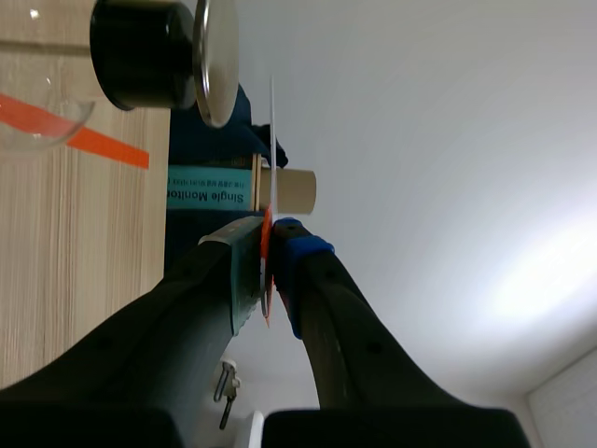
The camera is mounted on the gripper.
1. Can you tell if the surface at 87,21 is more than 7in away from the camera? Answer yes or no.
No
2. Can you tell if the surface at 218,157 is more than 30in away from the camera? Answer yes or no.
No
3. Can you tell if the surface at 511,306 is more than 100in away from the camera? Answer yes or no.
No
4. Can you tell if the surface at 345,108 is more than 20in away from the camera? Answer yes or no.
Yes
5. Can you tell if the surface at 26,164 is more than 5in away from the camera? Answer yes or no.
Yes
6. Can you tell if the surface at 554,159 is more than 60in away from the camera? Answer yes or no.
No
